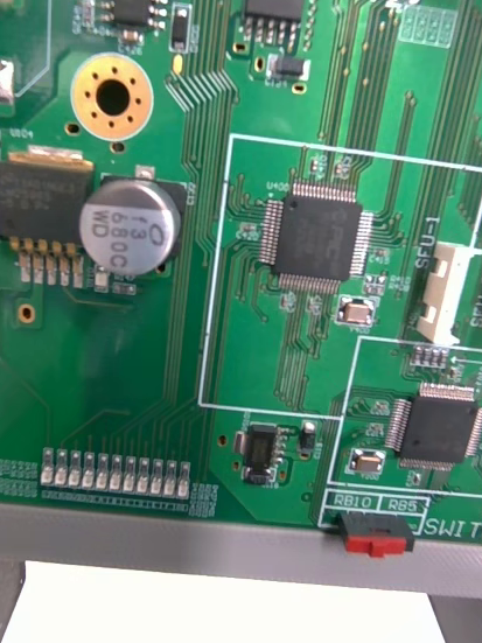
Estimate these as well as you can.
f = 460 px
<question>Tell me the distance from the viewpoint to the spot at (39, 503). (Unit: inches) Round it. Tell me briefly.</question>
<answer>The spot at (39, 503) has a depth from the camera of 3 in.</answer>
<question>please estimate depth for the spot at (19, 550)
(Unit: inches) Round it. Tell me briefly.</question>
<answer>Seen from the camera, the spot at (19, 550) lies at a depth of 3 in.</answer>
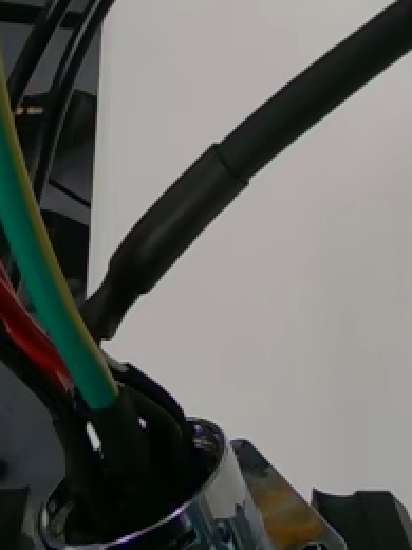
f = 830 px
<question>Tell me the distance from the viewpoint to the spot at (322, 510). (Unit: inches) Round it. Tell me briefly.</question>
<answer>The spot at (322, 510) has a depth from the camera of 4 in.</answer>
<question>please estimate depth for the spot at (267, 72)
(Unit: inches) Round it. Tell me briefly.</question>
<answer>Seen from the camera, the spot at (267, 72) lies at a depth of 17 in.</answer>
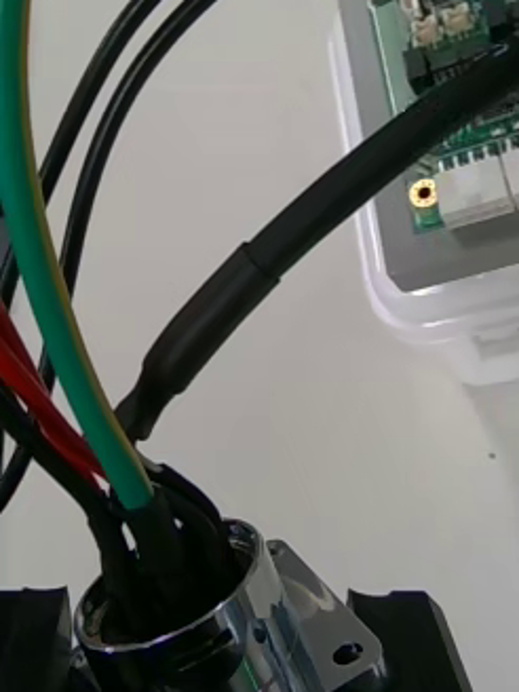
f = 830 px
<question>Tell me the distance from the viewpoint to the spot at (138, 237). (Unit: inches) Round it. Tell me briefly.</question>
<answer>The spot at (138, 237) has a depth from the camera of 18 in.</answer>
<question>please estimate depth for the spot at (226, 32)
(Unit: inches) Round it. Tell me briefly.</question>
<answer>Seen from the camera, the spot at (226, 32) lies at a depth of 19 in.</answer>
